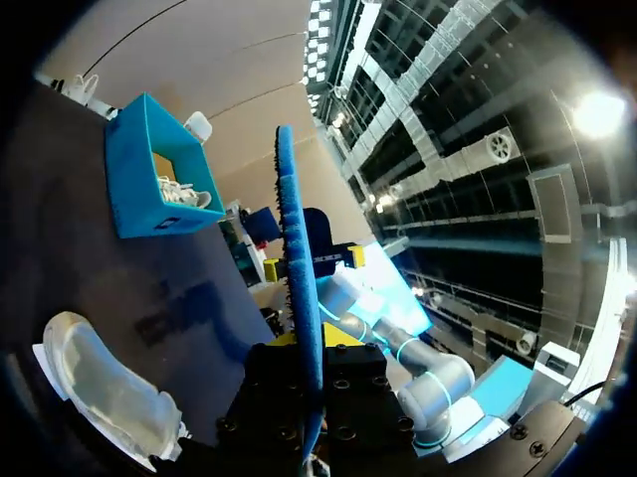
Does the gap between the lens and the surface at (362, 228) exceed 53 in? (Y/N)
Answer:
Y.
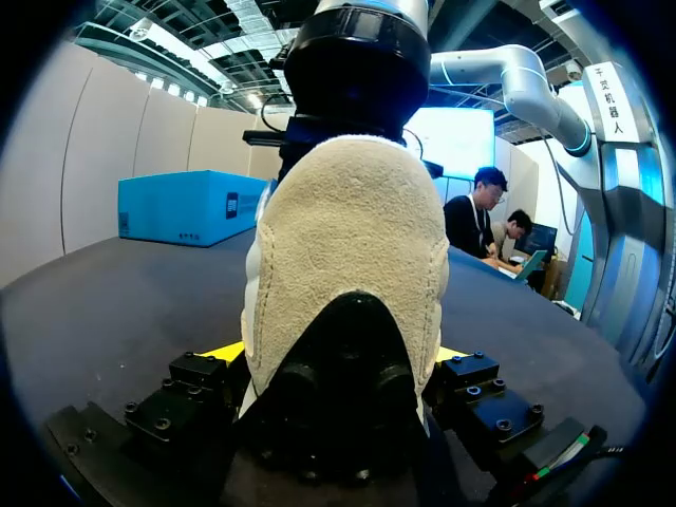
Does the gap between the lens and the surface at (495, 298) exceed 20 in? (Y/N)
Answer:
N.
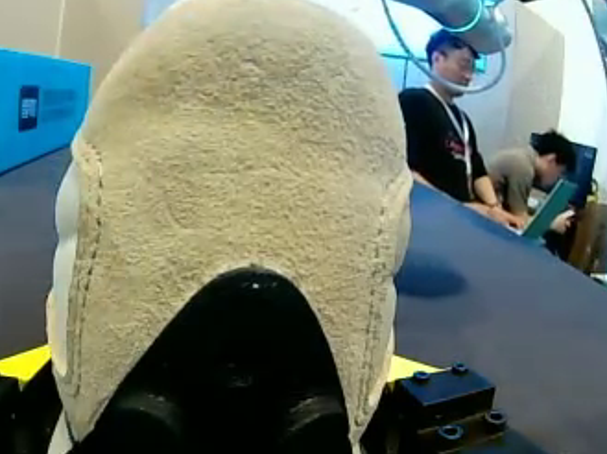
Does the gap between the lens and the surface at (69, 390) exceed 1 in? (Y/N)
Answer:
Y.
